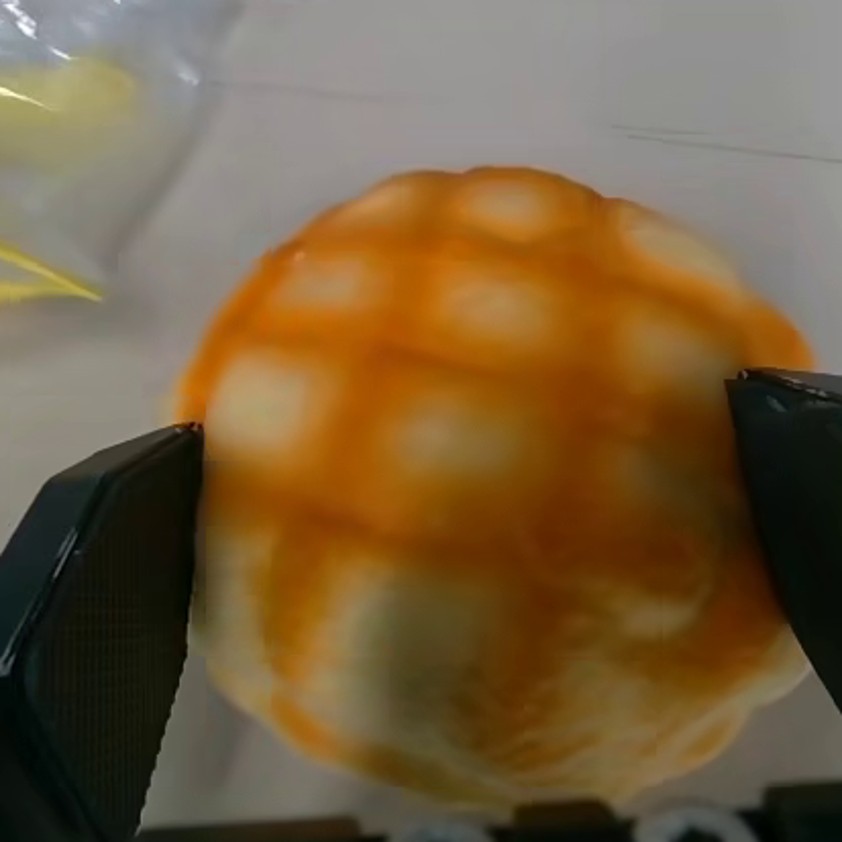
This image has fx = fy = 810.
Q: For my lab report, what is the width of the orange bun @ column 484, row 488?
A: 0.058 m.
